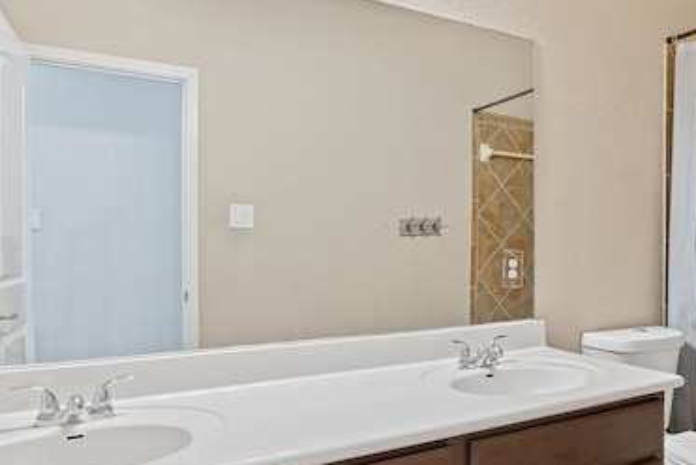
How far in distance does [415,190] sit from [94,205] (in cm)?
92

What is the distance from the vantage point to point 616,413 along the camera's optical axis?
150 cm

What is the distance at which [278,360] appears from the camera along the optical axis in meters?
1.65

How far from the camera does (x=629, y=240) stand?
2.34 meters

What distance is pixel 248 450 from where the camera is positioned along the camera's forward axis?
1088 mm

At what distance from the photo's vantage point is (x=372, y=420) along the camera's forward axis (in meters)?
1.26

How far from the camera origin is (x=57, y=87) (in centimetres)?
150

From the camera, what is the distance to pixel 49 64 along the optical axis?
1.49 m

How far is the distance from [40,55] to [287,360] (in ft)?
3.10

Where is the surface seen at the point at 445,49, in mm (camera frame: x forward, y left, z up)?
(1965, -327, 600)

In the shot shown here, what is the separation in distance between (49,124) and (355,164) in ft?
2.58

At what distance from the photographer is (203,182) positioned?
1.64 m

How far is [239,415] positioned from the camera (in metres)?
1.32

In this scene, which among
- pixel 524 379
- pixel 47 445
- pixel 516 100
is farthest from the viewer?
pixel 516 100

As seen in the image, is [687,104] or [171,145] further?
[687,104]

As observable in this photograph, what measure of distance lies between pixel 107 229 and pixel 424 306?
3.11ft

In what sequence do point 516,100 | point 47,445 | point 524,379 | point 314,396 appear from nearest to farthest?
1. point 47,445
2. point 314,396
3. point 524,379
4. point 516,100

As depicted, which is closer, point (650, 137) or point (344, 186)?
point (344, 186)

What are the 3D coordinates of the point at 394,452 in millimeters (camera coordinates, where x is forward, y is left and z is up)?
(1204, -98, -447)

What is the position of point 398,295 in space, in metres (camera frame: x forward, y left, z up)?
(1.88, -0.16, -0.20)

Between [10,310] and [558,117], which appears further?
[558,117]

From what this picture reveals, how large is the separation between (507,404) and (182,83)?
1146 mm

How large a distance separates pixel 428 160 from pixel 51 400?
123 centimetres
